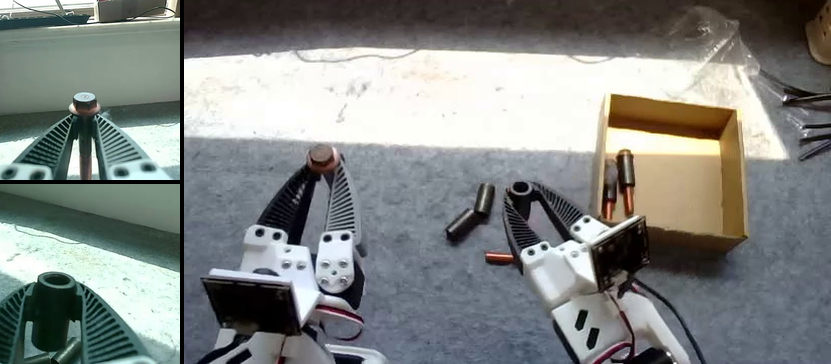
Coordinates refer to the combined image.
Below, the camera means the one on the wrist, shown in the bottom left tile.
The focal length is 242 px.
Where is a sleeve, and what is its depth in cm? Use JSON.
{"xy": [53, 309], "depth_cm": 11.5}
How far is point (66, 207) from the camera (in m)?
0.576
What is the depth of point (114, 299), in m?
0.326
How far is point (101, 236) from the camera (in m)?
0.462
